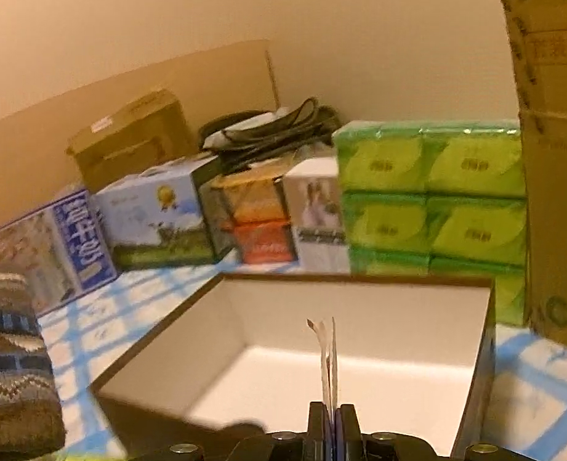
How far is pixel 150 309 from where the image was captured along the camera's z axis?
2.696 ft

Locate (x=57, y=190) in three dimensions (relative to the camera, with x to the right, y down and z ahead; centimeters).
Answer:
(-85.2, -17.5, 159.4)

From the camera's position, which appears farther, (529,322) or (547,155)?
(529,322)

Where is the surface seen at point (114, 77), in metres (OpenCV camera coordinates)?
(-0.659, -0.608, 1.651)

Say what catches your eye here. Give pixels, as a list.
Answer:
- white box (479, 347)
- thin packet (328, 364)

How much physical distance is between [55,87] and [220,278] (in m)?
1.430

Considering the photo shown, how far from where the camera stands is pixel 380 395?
467 mm

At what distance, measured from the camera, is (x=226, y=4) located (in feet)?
5.971

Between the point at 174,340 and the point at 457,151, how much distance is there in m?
0.399

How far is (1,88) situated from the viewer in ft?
4.861

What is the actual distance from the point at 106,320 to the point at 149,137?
89.5 centimetres

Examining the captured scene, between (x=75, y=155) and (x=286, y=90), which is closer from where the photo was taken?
(x=75, y=155)

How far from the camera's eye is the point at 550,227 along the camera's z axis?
17.28 inches

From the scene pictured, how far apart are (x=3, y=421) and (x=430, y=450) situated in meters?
0.243

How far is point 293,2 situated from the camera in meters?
1.632

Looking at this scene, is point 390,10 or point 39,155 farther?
point 39,155

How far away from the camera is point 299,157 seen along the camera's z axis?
1454 millimetres

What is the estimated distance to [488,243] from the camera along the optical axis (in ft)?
1.710
